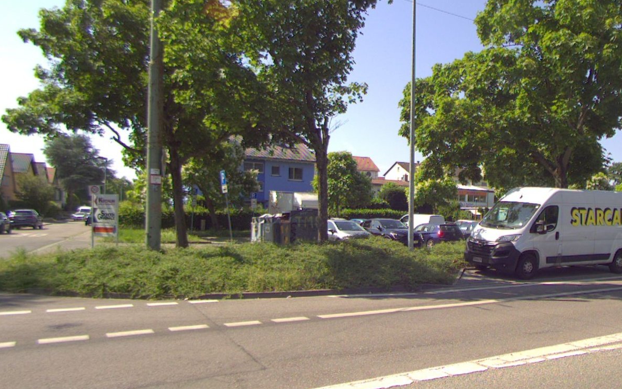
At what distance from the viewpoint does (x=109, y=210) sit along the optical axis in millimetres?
16759

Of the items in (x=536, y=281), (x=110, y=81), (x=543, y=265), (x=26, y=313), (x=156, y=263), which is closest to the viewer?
(x=26, y=313)

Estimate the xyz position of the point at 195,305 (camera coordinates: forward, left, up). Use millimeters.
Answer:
(8634, 1820, -1711)

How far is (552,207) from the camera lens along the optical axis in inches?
543

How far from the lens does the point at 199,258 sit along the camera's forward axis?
11295 mm

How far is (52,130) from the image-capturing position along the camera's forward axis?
19734 millimetres

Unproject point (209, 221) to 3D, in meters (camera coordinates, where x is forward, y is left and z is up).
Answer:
(42.54, 7.84, -2.13)

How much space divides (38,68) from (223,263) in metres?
11.1

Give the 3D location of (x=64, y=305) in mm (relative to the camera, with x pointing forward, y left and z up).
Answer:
(8661, 3757, -1660)

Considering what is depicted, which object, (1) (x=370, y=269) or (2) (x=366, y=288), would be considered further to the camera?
(1) (x=370, y=269)

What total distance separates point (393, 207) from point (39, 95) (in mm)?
35716

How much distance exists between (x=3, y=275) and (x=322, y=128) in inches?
304

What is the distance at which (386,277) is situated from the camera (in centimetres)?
1142

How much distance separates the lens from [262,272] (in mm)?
10806

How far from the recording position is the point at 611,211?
1470 cm

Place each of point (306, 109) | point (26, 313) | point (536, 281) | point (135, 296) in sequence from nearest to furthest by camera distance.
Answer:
point (26, 313) < point (135, 296) < point (536, 281) < point (306, 109)

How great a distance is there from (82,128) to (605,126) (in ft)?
66.2

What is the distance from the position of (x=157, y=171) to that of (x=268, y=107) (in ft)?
9.37

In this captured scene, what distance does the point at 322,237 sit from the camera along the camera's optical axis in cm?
1400

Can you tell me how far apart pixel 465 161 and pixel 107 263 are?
59.9 ft

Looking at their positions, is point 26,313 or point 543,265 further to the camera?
point 543,265

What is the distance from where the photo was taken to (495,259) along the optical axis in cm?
1328

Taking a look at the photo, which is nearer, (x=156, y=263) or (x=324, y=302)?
(x=324, y=302)
